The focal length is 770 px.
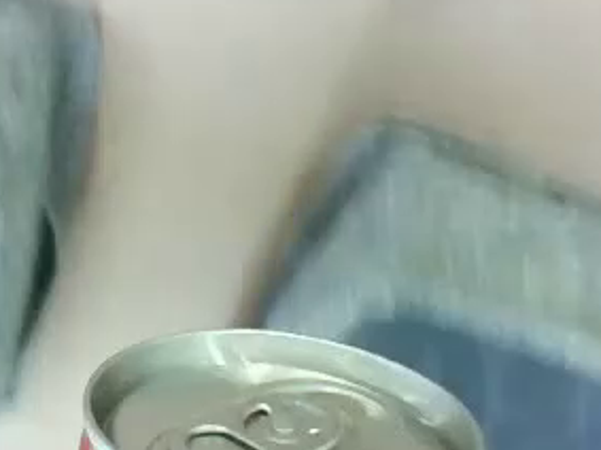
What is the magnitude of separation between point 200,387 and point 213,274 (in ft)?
0.69

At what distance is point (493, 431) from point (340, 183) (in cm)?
15.2

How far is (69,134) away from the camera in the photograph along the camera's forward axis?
0.970 ft

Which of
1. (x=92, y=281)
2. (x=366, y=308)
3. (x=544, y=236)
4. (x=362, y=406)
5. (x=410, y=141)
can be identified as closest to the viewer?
(x=362, y=406)

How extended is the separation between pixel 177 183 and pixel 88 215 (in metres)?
0.04

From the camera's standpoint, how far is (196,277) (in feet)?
1.10

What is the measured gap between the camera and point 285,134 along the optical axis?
30.4cm

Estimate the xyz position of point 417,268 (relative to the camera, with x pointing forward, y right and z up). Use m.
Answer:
(0.208, 0.032, -0.011)

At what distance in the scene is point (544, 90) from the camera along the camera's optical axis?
0.951ft

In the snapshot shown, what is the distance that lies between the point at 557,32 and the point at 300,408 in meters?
0.21

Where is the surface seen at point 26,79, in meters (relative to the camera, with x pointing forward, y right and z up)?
(0.232, -0.085, 0.048)

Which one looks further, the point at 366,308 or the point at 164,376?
the point at 366,308

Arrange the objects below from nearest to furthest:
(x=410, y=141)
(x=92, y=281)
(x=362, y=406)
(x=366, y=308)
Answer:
(x=362, y=406) < (x=366, y=308) < (x=410, y=141) < (x=92, y=281)

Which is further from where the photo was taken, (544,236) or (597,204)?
(597,204)

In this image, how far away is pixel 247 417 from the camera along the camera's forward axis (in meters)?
0.12

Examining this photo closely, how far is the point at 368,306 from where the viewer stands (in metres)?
0.21

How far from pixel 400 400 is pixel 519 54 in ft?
0.63

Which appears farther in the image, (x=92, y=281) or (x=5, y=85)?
(x=92, y=281)

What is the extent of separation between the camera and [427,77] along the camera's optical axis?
0.952ft

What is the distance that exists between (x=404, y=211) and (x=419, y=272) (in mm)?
32

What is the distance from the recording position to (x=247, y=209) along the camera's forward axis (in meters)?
0.32

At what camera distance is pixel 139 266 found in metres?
0.33

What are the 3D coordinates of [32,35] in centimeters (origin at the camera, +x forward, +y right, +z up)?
(24.7, -8.9, 6.6)
